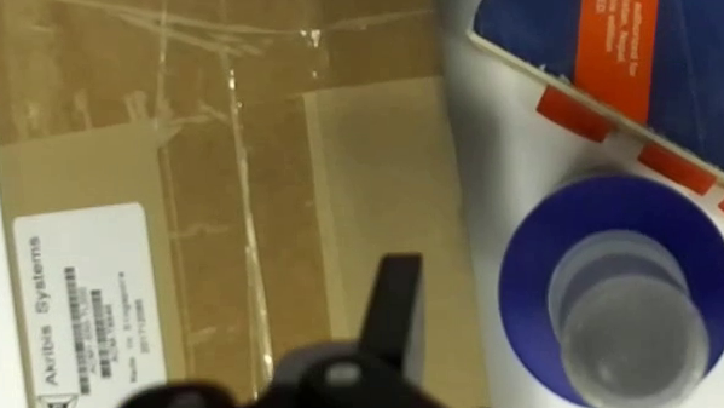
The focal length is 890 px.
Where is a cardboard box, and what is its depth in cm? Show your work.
Location: (209, 24)
Edge pixels: (1, 197), (450, 135)
Apparent size = sqrt((450 - 1)^2 + (197 - 135)^2) = 453 px
Physical size ≈ 15.0 cm
Depth = focal length * physical size / apparent size = 890 * 15.0 / 453 = 29.5 cm
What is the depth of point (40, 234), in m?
0.289
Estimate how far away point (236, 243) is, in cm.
27.6
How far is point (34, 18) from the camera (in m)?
0.286
